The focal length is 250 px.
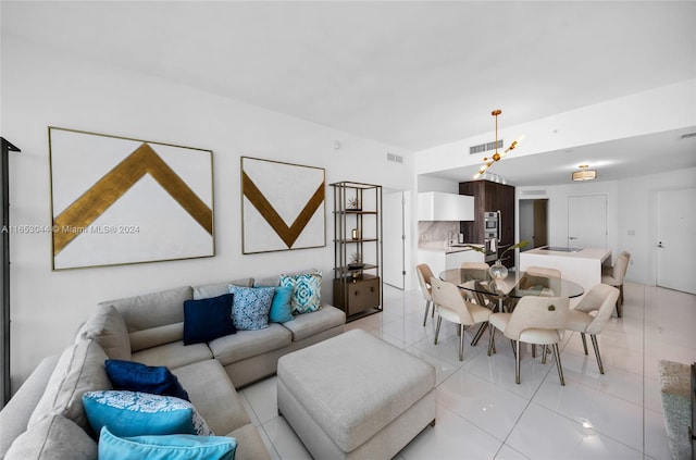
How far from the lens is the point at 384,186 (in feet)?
15.7

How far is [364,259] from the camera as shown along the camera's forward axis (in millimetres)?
4535

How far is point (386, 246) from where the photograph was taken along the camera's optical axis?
5430 millimetres

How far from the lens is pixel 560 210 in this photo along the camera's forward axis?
22.9 ft

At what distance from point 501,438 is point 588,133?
367 centimetres

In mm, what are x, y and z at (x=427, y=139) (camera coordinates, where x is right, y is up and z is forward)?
(1432, 1617, 4551)

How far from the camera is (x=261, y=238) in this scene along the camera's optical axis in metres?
3.26

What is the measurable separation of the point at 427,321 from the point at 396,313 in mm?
509

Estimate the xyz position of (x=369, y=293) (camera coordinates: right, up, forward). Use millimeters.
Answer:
(327, -973, 3920)

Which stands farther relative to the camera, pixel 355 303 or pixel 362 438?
pixel 355 303

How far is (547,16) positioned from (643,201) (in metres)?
6.25

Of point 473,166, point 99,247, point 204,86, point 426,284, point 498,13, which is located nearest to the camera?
point 498,13

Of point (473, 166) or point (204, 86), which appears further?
point (473, 166)

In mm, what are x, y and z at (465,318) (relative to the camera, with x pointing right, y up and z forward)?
(1237, -924, 2664)

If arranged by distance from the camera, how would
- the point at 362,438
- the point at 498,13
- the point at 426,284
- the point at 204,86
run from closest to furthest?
the point at 362,438 → the point at 498,13 → the point at 204,86 → the point at 426,284

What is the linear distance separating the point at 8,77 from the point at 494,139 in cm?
550

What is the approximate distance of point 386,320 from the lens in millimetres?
3801

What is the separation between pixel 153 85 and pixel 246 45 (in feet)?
3.92

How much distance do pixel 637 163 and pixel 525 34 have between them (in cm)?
432

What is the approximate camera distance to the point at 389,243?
5383mm

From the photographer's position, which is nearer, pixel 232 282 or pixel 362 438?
pixel 362 438

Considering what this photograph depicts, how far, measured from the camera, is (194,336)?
2270 mm

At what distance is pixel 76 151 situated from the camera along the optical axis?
2.24 metres
